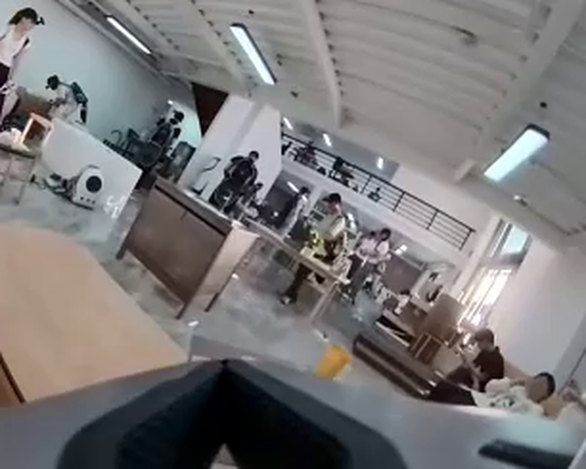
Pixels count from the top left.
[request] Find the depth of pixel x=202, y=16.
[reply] 10.2 ft
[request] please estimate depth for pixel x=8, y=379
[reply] 1.0 ft
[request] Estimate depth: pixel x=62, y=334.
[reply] 1.6 ft
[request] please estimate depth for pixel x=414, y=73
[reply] 8.4 ft
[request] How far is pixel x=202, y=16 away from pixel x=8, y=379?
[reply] 13.9 ft
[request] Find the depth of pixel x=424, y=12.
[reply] 5.9 ft
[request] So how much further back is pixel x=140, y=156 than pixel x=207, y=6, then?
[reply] 3.0 ft
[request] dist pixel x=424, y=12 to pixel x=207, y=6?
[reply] 8.3 ft
